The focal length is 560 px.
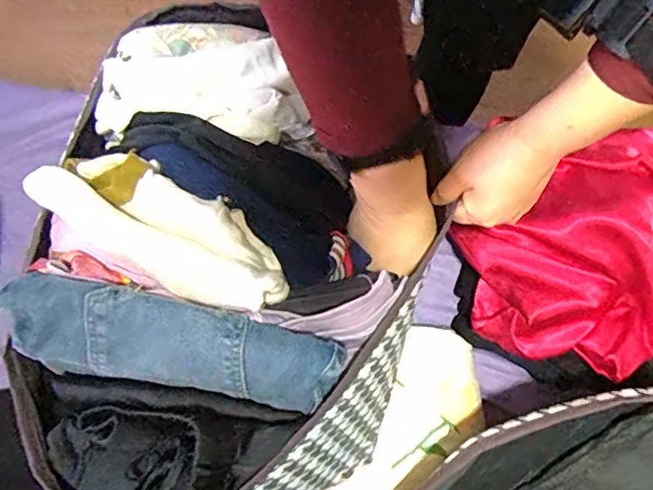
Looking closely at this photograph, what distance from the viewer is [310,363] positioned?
0.407 meters

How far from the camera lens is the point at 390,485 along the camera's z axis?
551mm

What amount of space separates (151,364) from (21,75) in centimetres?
118.5

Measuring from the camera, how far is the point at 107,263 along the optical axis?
0.473 m

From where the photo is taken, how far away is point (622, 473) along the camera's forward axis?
0.571 meters

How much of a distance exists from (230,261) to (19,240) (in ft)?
1.314

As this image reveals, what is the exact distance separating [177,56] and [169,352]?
29.5cm

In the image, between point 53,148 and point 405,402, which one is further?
point 53,148

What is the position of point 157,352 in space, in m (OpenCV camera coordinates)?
(-0.127, 0.081, 0.420)

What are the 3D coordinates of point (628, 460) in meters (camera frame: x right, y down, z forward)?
(0.310, 0.221, 0.570)

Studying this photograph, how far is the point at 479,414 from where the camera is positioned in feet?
1.887

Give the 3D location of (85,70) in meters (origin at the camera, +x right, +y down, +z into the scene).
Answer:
(-0.573, -0.414, 1.329)

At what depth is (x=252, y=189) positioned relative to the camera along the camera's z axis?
1.697ft

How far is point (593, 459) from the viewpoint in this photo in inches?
22.77

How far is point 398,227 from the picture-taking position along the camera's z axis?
1.555 feet

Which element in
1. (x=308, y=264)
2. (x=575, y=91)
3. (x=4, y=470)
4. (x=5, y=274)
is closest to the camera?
(x=575, y=91)

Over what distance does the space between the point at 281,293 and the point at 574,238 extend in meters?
0.291

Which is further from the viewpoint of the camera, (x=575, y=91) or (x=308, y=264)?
(x=308, y=264)

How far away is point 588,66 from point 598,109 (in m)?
0.030

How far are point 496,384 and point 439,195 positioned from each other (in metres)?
0.261

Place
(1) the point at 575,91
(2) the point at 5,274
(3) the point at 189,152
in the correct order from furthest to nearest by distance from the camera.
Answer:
(2) the point at 5,274 → (3) the point at 189,152 → (1) the point at 575,91

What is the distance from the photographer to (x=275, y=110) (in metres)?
0.516

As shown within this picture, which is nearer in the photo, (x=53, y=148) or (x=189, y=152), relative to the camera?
(x=189, y=152)
